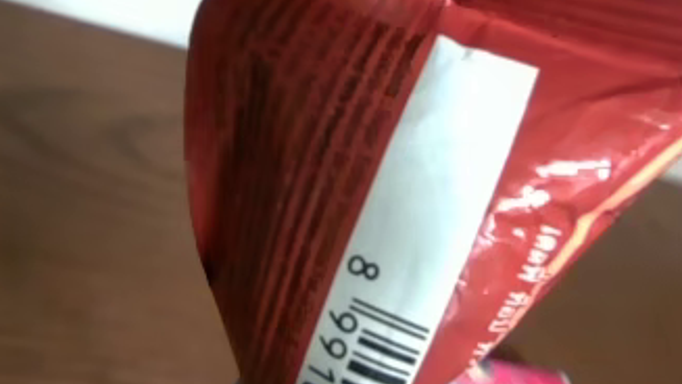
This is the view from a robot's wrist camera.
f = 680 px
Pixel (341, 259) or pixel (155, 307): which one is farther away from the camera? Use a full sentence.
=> From the camera's viewpoint, the farther of pixel (341, 259) and pixel (155, 307) is pixel (155, 307).
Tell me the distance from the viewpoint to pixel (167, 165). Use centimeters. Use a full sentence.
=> From where the picture was taken, pixel (167, 165) is about 51.3cm away.
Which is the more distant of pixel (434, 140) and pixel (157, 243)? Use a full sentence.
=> Between pixel (434, 140) and pixel (157, 243), the object deeper in the scene is pixel (157, 243).
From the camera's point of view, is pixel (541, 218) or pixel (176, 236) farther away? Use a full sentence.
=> Measured from the camera, the farther of pixel (176, 236) and pixel (541, 218) is pixel (176, 236).
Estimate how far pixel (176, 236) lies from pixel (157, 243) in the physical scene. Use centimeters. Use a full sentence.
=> The distance of pixel (157, 243) from pixel (176, 236) is about 1.5cm.
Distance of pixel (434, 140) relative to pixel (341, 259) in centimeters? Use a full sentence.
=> Between pixel (341, 259) and pixel (434, 140), the distance is 1.3cm.
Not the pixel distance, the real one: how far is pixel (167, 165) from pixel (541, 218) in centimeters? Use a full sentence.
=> Pixel (167, 165) and pixel (541, 218) are 47.9cm apart.
